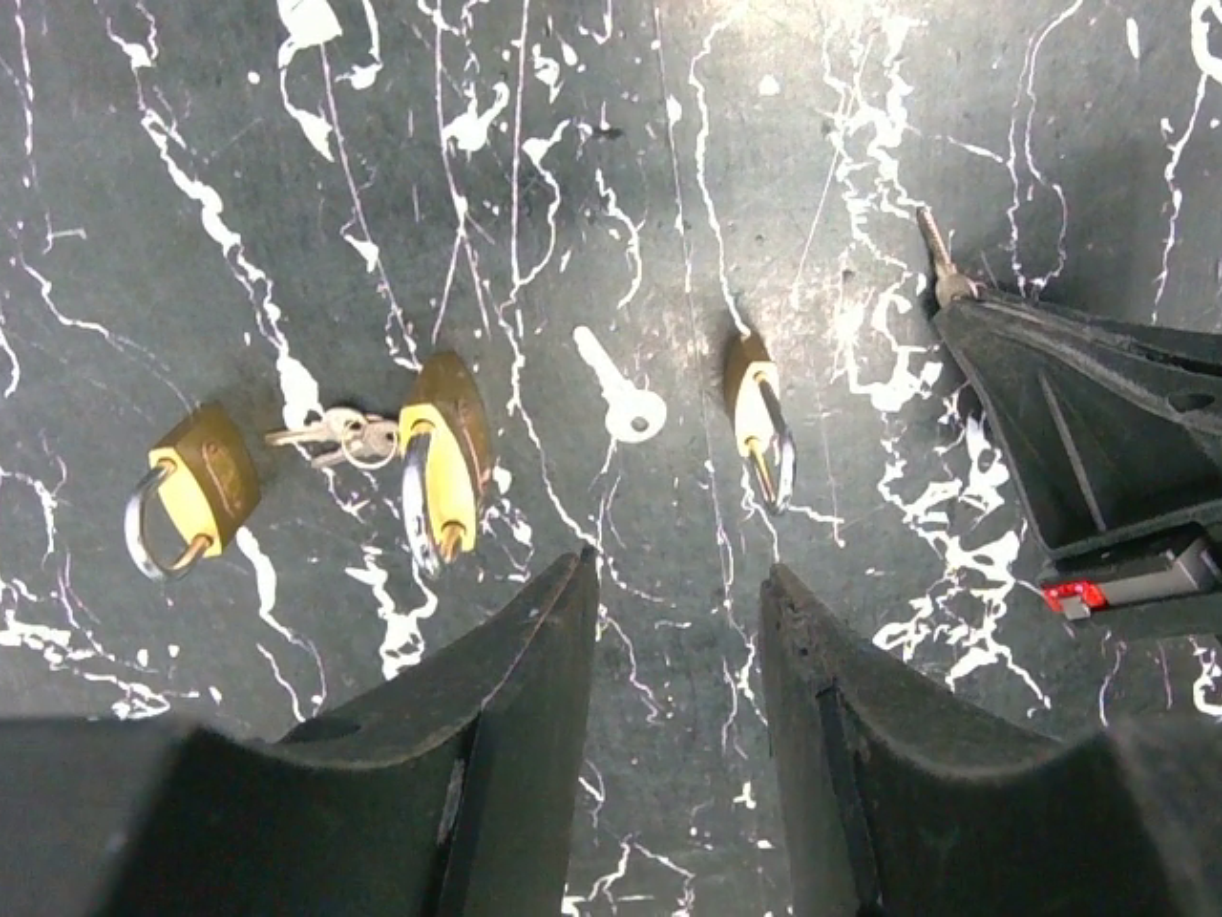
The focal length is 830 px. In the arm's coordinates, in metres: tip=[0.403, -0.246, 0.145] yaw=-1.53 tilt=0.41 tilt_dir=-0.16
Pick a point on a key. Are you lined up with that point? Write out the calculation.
Key: at (636, 409)
Spot straight below the gripper: (643, 342)
Error right in the image ≈ -0.003 m
Error up in the image ≈ -0.023 m
Image right, in the arm's axes = (cos(yaw), sin(yaw)) = (cos(-1.53), sin(-1.53)) = (0.041, -0.999)
Image up, in the arm's axes = (-sin(yaw), cos(yaw)) = (0.999, 0.041)
Move = error right × image right + error up × image up = -0.003 × (0.041, -0.999) + (-0.023) × (0.999, 0.041) = (-0.023, 0.002) m
Target = tip + move = (0.403, -0.246) + (-0.023, 0.002) = (0.380, -0.244) m
Length of the move = √((-0.023)² + 0.002²) = 0.023 m
Lined up (within 0.02 m)? 0.023 ≥ 0.02, so no
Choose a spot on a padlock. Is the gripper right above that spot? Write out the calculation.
Padlock: at (203, 472)
Spot straight below the gripper: (643, 342)
Error right in the image ≈ -0.130 m
Error up in the image ≈ -0.028 m
Image right, in the arm's axes = (cos(yaw), sin(yaw)) = (cos(-1.53), sin(-1.53)) = (0.041, -0.999)
Image up, in the arm's axes = (-sin(yaw), cos(yaw)) = (0.999, 0.041)
Move = error right × image right + error up × image up = -0.130 × (0.041, -0.999) + (-0.028) × (0.999, 0.041) = (-0.033, 0.129) m
Target = tip + move = (0.403, -0.246) + (-0.033, 0.129) = (0.370, -0.117) m
Length of the move = √((-0.033)² + 0.129²) = 0.133 m
Lined up (within 0.02 m)? 0.133 ≥ 0.02, so no
